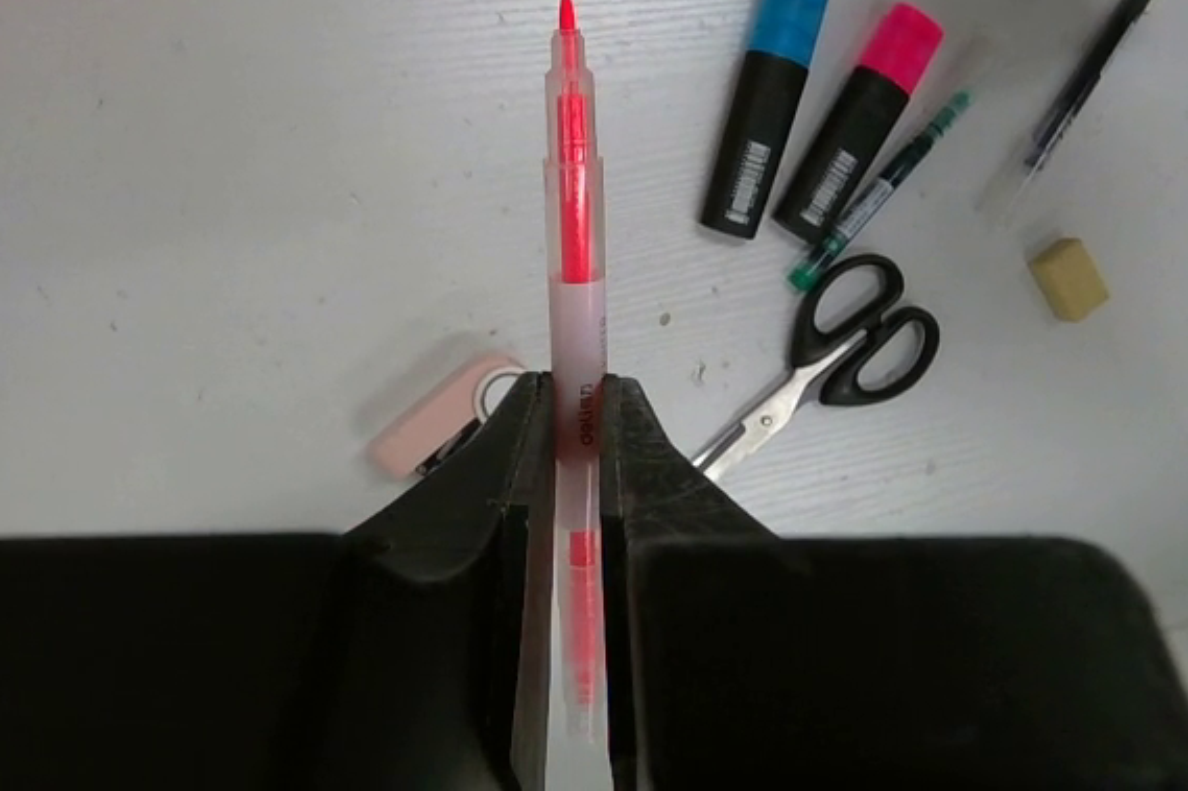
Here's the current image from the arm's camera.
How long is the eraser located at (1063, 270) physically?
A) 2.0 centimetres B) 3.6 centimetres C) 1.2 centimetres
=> B) 3.6 centimetres
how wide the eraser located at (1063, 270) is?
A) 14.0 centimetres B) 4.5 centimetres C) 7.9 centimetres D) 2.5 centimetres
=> D) 2.5 centimetres
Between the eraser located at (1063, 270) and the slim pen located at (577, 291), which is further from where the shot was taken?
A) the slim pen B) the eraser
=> B) the eraser
